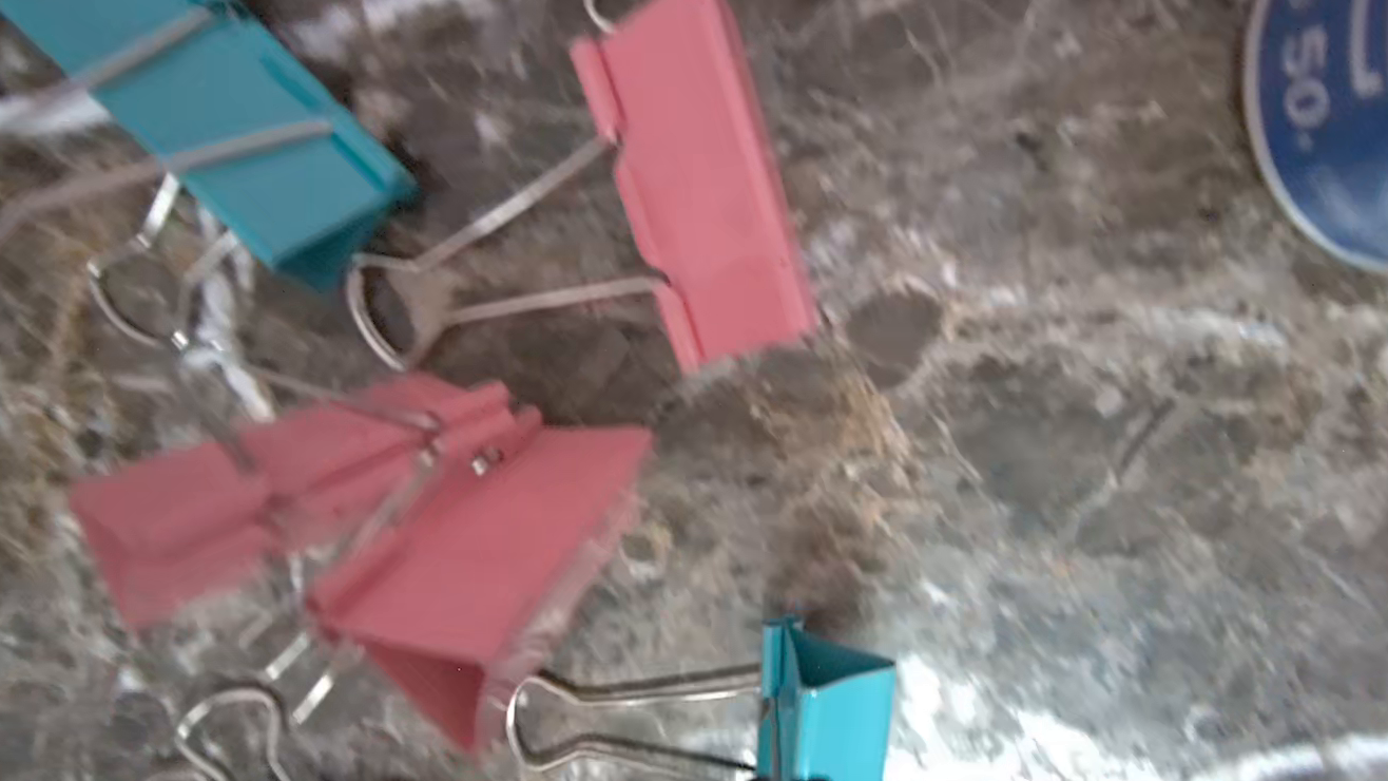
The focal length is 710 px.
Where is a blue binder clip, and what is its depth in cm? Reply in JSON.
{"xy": [302, 197], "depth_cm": 11.2}
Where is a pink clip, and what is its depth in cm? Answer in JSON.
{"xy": [668, 83], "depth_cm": 10.9}
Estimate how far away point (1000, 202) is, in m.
0.123
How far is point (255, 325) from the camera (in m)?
0.131
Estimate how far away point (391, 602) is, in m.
0.091
